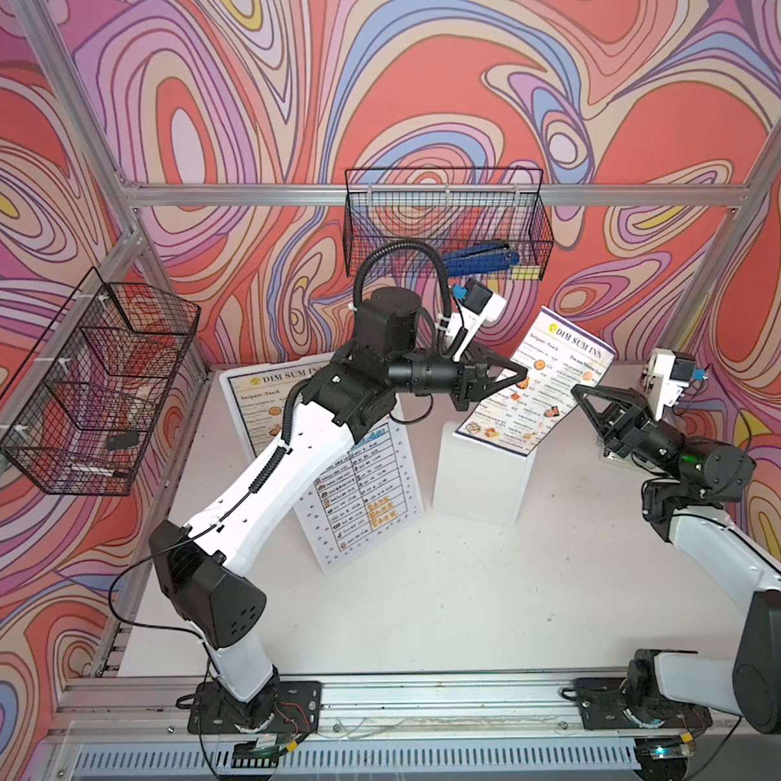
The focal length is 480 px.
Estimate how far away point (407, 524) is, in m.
0.937
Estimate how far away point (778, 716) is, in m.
0.416
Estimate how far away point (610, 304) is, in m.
1.133
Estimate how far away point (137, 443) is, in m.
0.755
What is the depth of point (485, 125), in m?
0.856
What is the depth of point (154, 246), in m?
0.998
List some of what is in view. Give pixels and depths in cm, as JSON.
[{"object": "yellow item in basket", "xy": [520, 271], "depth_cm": 85.5}]
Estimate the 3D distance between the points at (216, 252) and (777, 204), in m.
1.092
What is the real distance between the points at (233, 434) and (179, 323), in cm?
23.5
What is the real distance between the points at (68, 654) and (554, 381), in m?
0.884
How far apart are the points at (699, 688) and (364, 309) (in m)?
0.589
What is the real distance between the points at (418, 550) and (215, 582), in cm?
55.5
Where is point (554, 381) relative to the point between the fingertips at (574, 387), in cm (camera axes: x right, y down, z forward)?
-3.4, -0.8, -1.9
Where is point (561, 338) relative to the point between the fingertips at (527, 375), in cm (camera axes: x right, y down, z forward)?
4.4, -4.9, 0.0
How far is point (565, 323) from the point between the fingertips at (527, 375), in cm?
8.1
